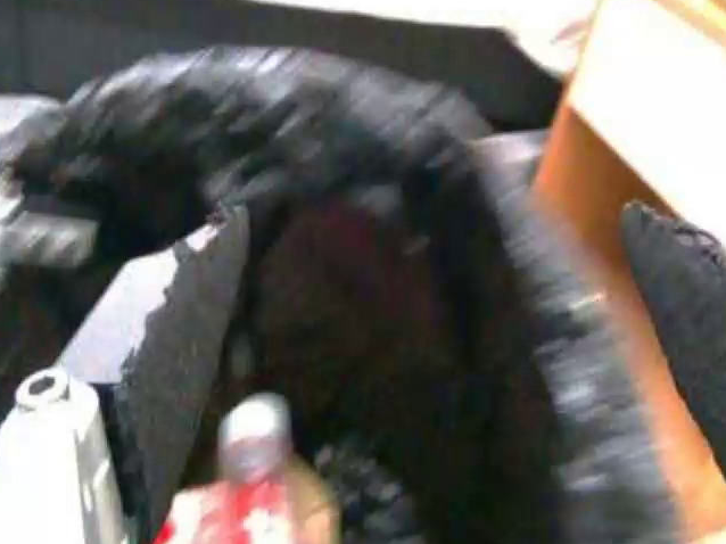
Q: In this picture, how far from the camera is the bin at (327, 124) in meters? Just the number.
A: 0.222
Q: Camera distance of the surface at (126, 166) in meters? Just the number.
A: 0.218
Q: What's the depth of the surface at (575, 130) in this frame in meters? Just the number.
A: 0.799
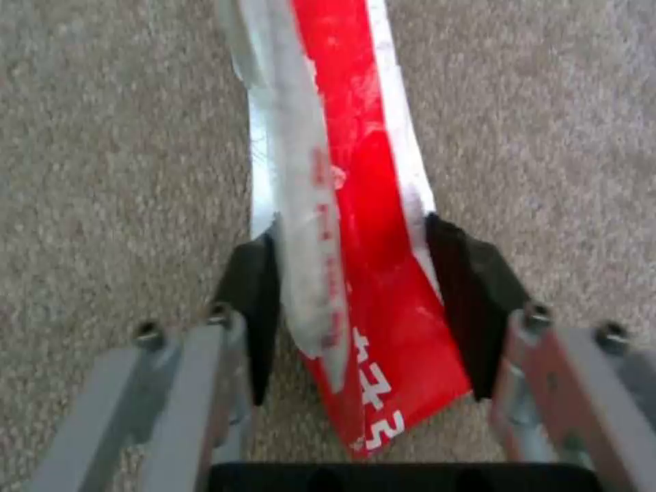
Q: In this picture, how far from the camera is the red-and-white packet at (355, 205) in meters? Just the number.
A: 0.123
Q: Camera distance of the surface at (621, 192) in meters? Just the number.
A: 0.165
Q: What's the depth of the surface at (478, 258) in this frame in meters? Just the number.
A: 0.097
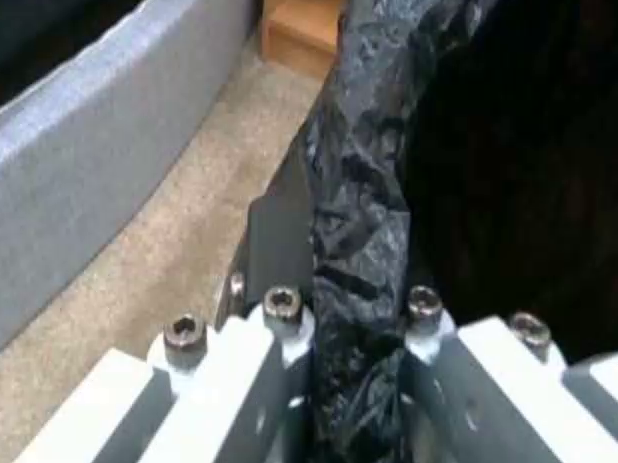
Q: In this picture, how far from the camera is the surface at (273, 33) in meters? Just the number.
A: 0.843
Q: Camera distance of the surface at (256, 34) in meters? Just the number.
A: 0.890
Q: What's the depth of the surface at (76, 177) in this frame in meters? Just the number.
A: 0.509
